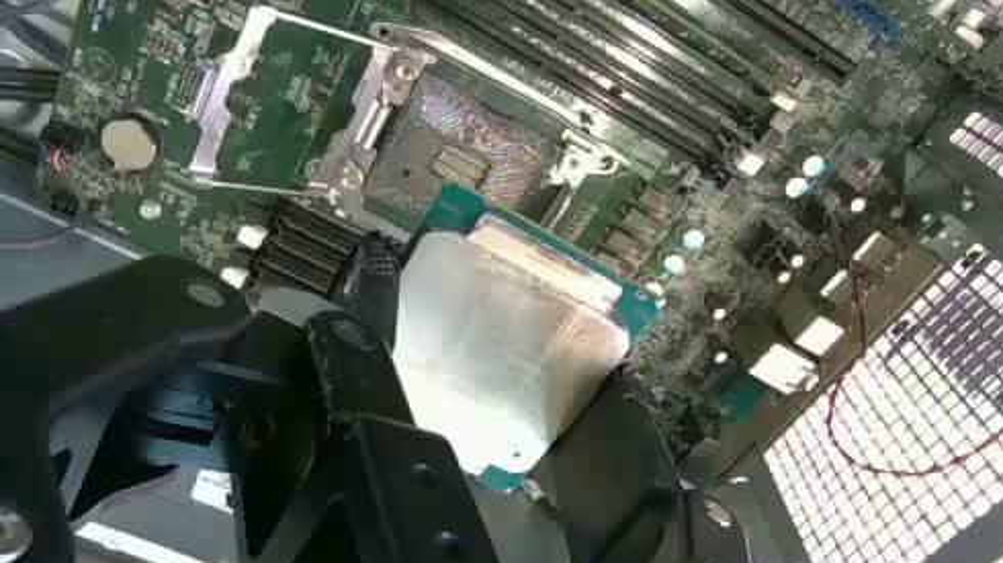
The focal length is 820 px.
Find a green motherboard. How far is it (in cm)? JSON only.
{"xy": [694, 84], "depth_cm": 28.5}
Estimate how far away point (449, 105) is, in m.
0.290
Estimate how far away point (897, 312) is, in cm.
29.9
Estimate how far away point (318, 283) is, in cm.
33.6
